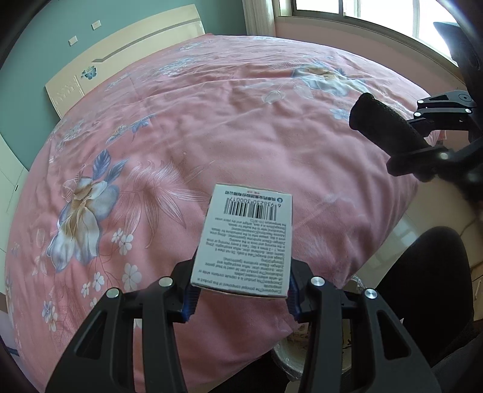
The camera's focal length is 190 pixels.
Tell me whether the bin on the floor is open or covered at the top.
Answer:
The bin is open at the top.
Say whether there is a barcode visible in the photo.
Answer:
Yes, there is.
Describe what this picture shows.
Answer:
A black gripper holds a pale box with printed text in front of a bed with a pink floral cover, while another black robotic arm at the right holds a dark object.
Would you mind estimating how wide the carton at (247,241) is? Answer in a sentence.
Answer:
The carton at (247,241) is roughly 0.042 m across.
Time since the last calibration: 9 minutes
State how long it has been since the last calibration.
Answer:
9 minutes
